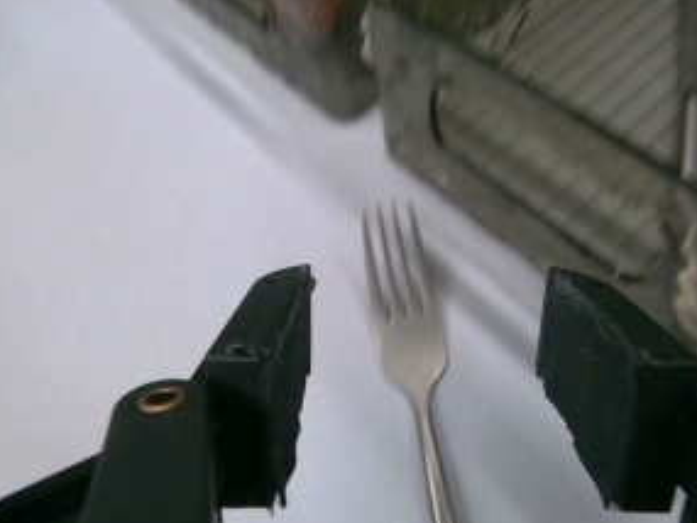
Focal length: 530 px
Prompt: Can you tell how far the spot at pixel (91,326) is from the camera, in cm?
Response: 20.3 centimeters

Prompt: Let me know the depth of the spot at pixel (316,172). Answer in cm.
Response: 22.2 centimeters

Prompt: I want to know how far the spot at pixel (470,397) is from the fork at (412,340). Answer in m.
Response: 0.026 meters

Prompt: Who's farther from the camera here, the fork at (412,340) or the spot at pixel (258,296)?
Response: the fork at (412,340)

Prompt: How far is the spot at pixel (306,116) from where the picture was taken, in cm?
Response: 23.9 centimeters

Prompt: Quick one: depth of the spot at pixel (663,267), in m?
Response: 0.133 meters

